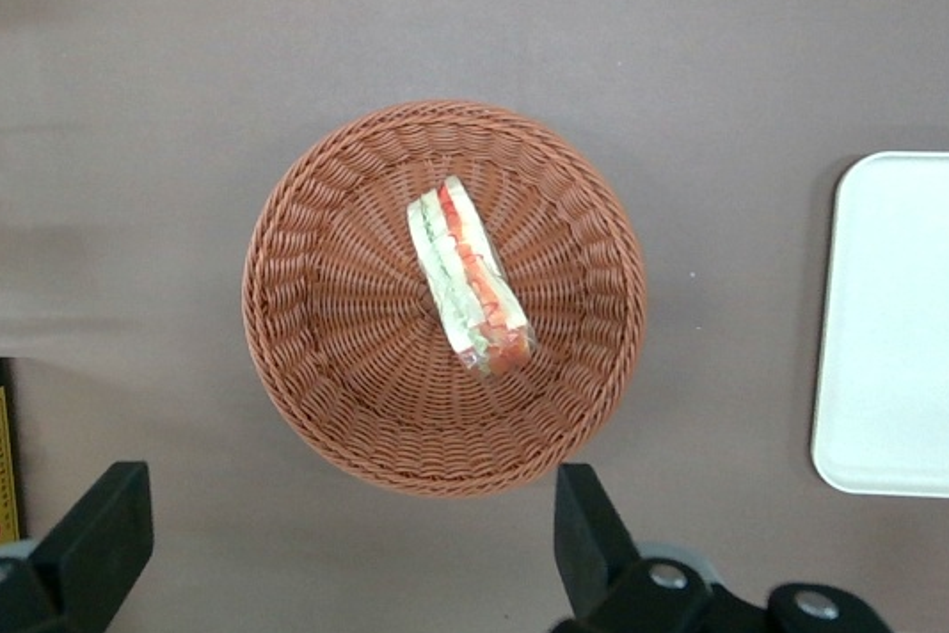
Prompt: Confirm or deny: the basket is wider than 10 centimeters.
Response: Yes

Prompt: Depth of the basket from the viewer? Report lengths in cm. Just the number.
Response: 55.6

